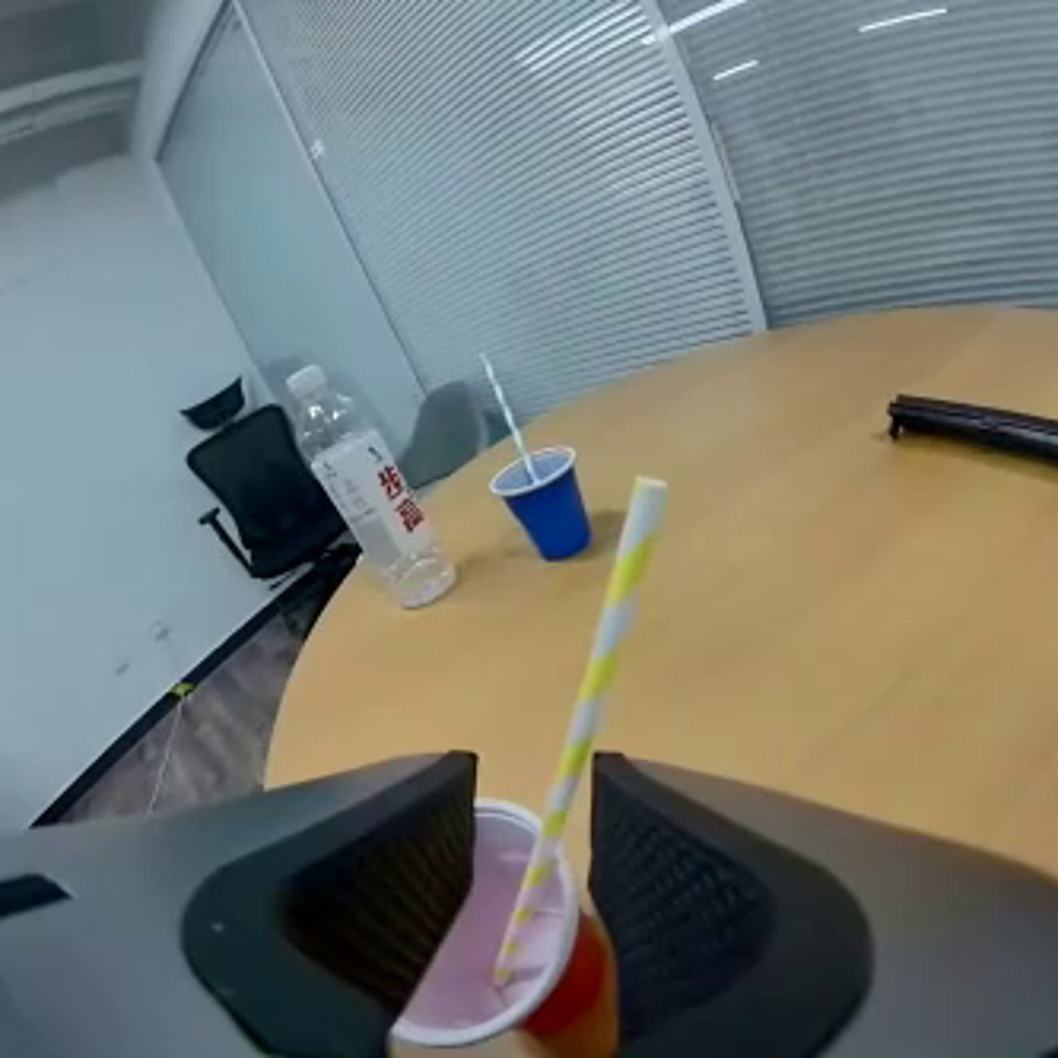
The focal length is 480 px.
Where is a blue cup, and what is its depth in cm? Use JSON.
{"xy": [548, 503], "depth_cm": 37.7}
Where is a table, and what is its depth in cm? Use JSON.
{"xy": [954, 637], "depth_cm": 19.3}
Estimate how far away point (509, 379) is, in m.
1.387
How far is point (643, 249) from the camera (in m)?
0.950
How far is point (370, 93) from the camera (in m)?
1.012
